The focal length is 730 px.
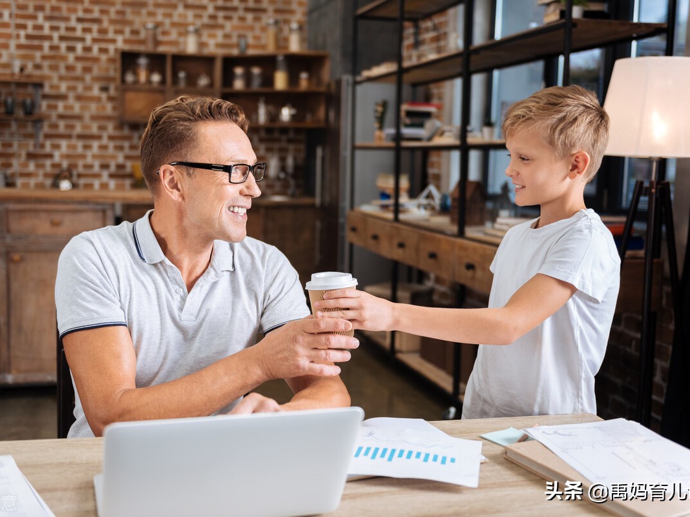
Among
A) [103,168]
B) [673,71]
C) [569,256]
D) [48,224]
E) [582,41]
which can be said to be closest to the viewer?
[569,256]

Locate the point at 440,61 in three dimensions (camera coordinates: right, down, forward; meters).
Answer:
(0.50, -1.04, 3.87)

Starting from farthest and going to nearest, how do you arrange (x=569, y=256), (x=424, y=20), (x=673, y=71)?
(x=424, y=20)
(x=673, y=71)
(x=569, y=256)

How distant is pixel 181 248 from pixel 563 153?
910 mm

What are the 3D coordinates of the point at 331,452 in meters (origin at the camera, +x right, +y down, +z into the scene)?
(-0.02, 0.26, 0.98)

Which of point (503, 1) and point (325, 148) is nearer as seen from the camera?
point (503, 1)

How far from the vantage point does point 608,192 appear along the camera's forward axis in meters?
3.51

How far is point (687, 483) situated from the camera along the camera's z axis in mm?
1113

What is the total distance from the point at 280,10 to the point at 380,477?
6130 mm

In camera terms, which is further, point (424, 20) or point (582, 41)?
point (424, 20)

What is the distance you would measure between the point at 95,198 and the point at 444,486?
10.3 feet

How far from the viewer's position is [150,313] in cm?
162

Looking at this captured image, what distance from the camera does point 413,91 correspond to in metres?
5.43

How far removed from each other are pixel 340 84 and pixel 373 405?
9.10 ft

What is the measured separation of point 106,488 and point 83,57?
19.8ft

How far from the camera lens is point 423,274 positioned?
5.29 m

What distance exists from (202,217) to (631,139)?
1441 mm

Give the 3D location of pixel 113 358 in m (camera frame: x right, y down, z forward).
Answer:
(-0.47, 0.20, 1.47)

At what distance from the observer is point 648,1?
322cm

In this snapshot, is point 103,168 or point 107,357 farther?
point 103,168

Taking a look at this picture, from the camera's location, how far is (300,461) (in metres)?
0.97

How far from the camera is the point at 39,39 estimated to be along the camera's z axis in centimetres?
613

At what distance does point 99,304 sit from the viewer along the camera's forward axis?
1.52 m
